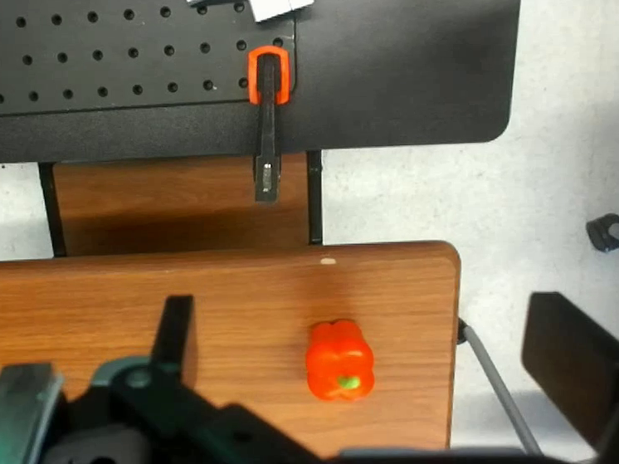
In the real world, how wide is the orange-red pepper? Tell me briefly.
Best guess: 48 millimetres.
